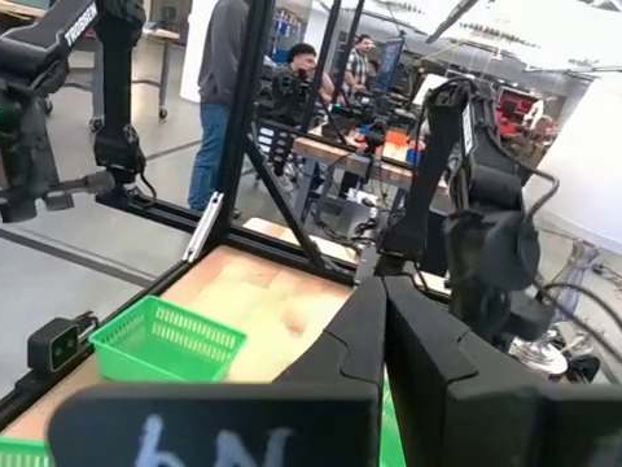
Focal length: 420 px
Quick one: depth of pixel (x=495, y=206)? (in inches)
18.3 in from the camera.
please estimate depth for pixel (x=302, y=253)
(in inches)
Looks like 34.5 in.
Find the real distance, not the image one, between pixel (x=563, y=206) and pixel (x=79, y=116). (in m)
roughly 4.630 m
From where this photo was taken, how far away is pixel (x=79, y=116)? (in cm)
About 417.8 cm.
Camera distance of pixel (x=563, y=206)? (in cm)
Around 56.0 cm.
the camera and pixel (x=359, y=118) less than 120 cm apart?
no
